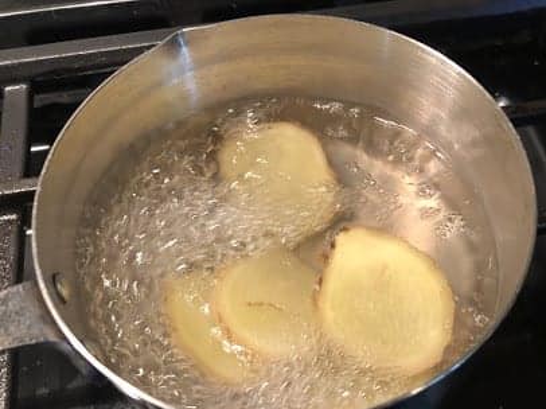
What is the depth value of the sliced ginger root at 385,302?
33.9 centimetres
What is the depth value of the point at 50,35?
41.3 centimetres
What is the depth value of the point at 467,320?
34.7 centimetres
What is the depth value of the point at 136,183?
37.4 centimetres
